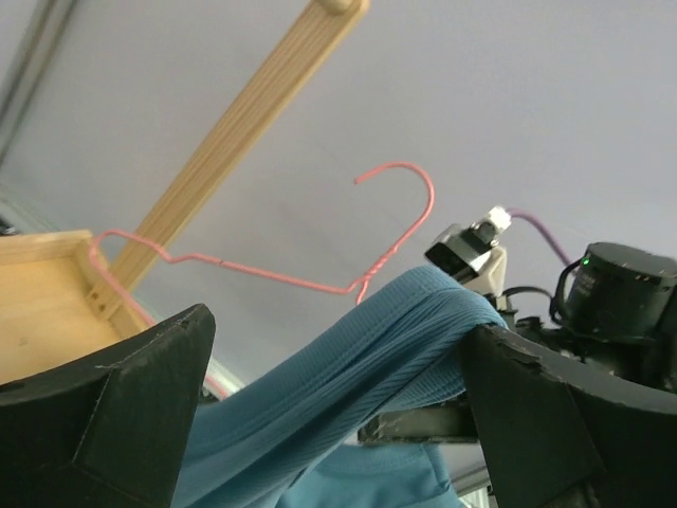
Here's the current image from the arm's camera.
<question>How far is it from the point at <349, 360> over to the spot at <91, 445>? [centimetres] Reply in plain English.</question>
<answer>distance from the point at <349, 360> to the spot at <91, 445> is roughly 7.1 cm</answer>
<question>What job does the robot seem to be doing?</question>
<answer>Putting a garment on a hanger</answer>
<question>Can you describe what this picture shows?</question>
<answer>A dark gripper holds blue ribbed fabric beside a pink wire hanger, with a wooden frame and another piece of robotic equipment nearby.</answer>
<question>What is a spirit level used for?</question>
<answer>It is used to check whether a surface is level or upright.</answer>
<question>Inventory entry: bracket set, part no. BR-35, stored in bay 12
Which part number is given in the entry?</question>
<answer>BR-35</answer>
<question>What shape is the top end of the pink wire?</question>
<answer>It curves round into an open hook.</answer>
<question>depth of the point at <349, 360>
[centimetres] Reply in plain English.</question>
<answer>Measured from the camera, the point at <349, 360> is 12.6 cm away.</answer>
